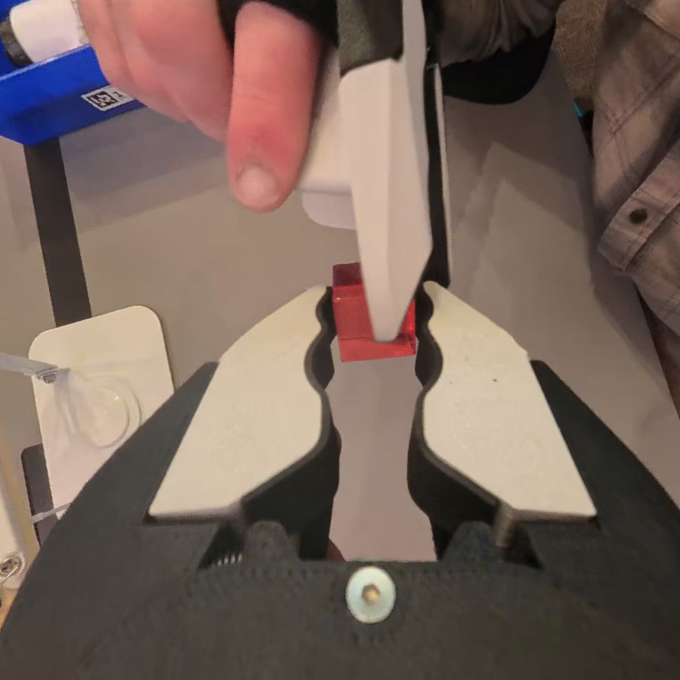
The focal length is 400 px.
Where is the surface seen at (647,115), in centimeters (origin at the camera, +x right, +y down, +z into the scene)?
(23.2, -16.9, 26.6)

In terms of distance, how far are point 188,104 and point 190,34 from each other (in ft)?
0.070

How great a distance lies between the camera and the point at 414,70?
93mm

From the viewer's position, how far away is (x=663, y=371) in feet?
1.237

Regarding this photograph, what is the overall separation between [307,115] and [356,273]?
0.048m

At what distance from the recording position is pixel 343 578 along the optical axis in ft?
0.172

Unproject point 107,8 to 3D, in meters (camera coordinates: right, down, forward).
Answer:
(-0.068, -0.100, 0.120)

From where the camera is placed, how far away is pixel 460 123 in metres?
0.396

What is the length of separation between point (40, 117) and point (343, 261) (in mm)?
369

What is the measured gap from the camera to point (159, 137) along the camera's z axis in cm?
46.7

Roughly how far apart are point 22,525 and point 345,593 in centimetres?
34.4

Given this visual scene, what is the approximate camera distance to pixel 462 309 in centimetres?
10.8

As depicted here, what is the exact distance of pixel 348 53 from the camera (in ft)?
0.279

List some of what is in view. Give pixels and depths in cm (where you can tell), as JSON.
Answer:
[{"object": "white plate", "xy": [96, 359], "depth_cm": 47.6}, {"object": "grey table", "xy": [208, 257], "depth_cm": 45.3}, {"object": "clear red cube", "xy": [351, 333]}]

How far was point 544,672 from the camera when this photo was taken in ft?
0.141
